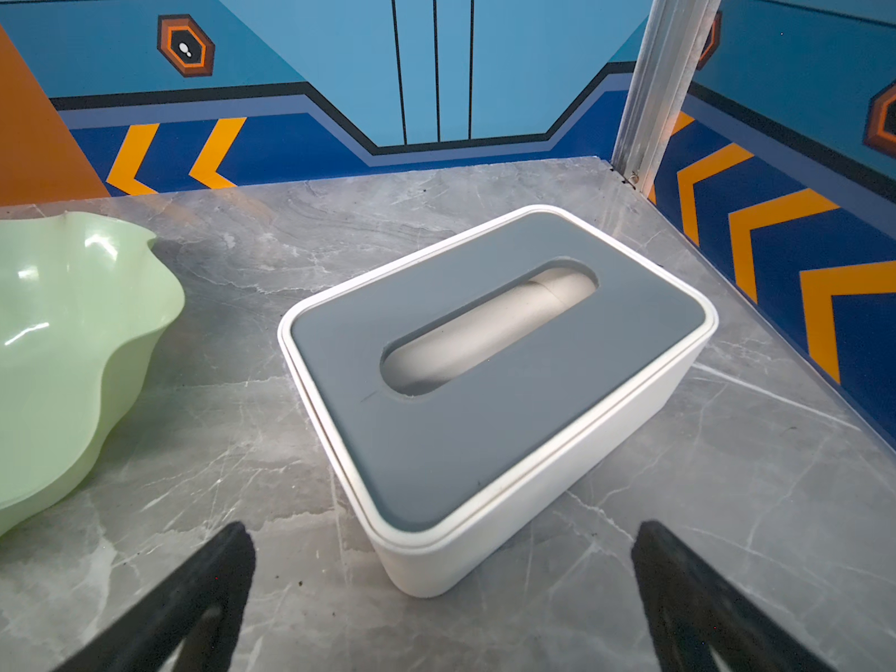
From the viewpoint of this photo, the green dish located at (52, 299) is 237 mm away.
In this image, the green dish located at (52, 299) sits on the gripper's left.
